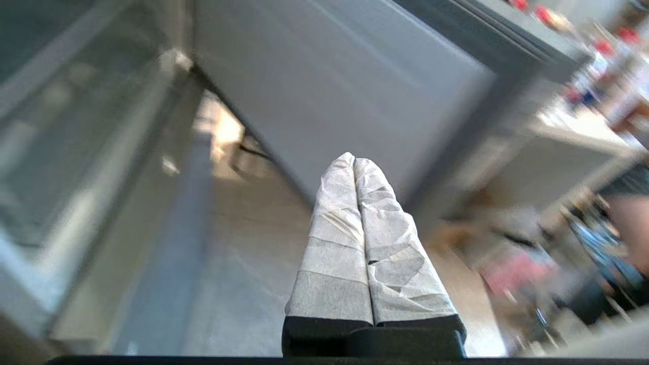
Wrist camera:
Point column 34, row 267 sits 32.2 centimetres from the camera.
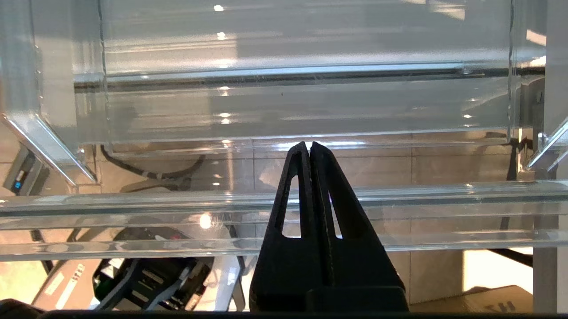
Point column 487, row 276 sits 108.5 centimetres from the camera.
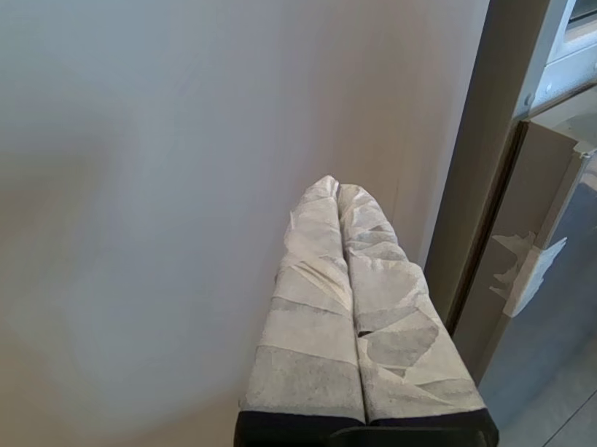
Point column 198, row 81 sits 22.5 centimetres from the camera.
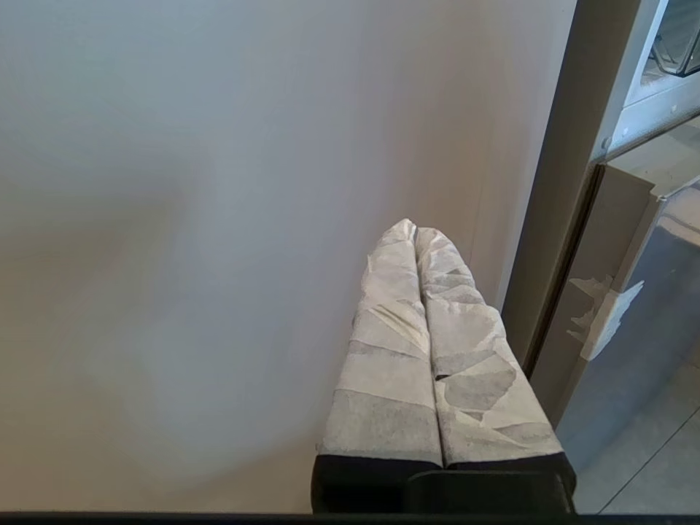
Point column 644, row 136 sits 42.1 centimetres from the camera.
